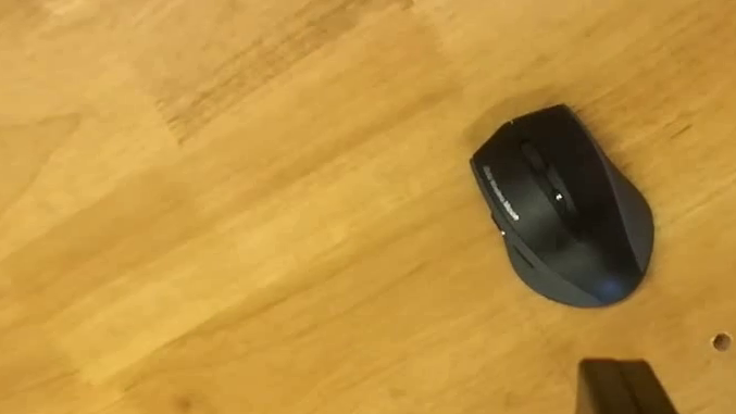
The mouse is roughly 6.7cm across.
The object referred to as the mouse is roughly 10.1cm long.
